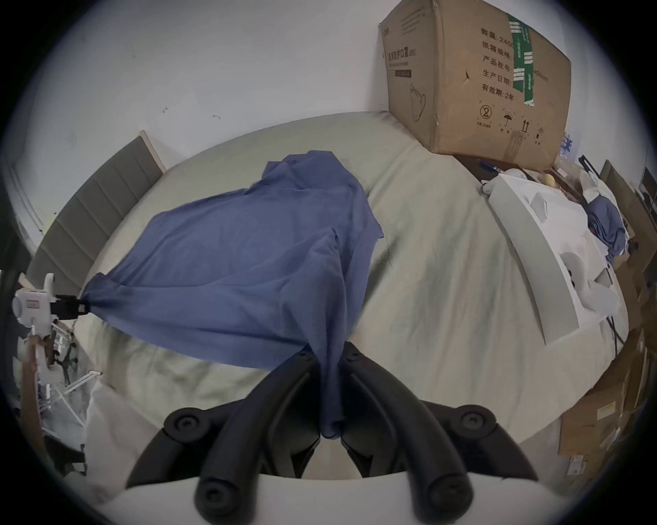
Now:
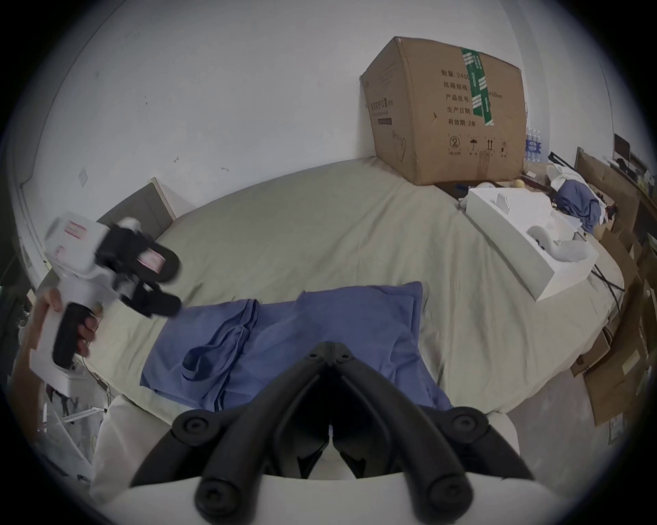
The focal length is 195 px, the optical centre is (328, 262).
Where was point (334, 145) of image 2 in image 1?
[341, 95]
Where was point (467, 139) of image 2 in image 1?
[501, 113]
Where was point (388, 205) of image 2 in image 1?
[393, 173]
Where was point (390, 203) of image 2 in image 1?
[396, 170]
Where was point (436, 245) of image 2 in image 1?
[447, 242]
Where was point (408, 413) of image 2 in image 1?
on the gripper
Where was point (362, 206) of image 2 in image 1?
[361, 170]
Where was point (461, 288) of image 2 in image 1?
[467, 315]
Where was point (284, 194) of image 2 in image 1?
[274, 147]
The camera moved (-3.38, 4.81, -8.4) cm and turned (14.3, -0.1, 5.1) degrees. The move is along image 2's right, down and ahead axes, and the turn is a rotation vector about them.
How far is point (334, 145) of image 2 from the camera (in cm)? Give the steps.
In image 1: (341, 95)
Lens distortion: too large to triangulate
Estimated depth ≈ 100.6 cm
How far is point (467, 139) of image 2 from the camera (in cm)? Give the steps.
In image 1: (501, 113)
Lens distortion: too large to triangulate
Estimated depth ≈ 44.3 cm
